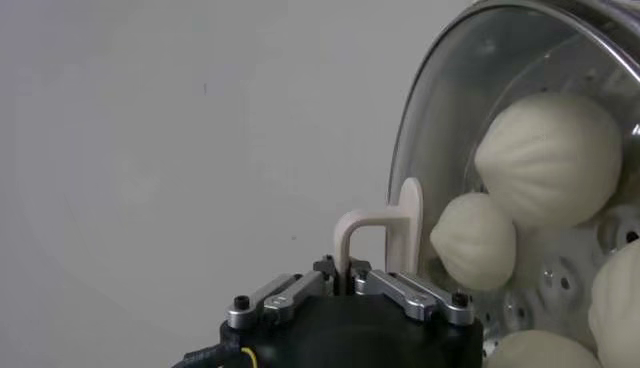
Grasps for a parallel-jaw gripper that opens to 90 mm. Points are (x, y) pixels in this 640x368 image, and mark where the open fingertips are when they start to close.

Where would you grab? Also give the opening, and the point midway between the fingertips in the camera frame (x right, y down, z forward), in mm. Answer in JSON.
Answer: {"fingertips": [[510, 221], [574, 84]], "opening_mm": 88, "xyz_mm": [125, -15, 189]}

